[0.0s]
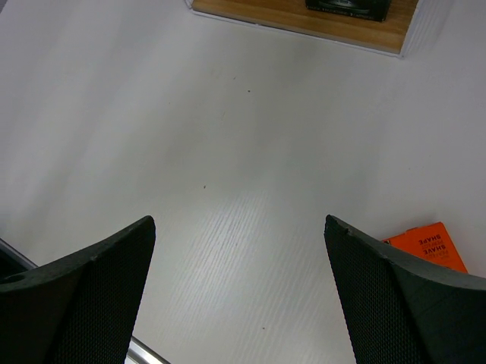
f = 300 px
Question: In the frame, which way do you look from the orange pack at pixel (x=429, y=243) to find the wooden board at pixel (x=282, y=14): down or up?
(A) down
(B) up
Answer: (B)

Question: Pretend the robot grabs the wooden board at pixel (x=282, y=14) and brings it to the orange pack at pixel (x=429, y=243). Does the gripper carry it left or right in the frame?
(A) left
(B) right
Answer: (B)

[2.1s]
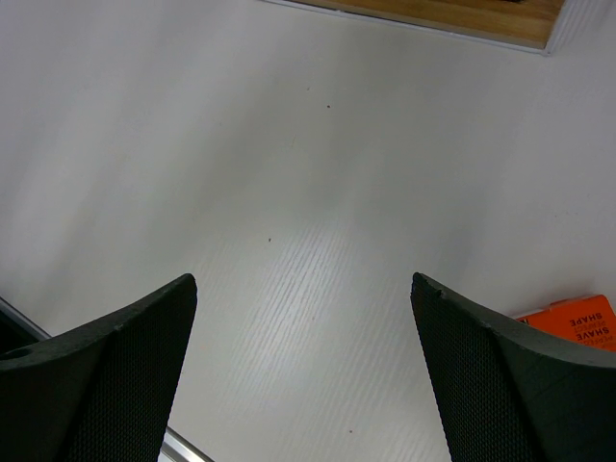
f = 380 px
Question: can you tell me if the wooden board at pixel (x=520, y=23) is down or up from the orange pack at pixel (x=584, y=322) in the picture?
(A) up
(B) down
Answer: (A)

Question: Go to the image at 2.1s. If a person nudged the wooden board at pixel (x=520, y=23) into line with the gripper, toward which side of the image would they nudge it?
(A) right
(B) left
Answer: (B)

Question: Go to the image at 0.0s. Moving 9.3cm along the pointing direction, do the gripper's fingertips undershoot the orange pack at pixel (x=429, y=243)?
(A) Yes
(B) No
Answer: (B)

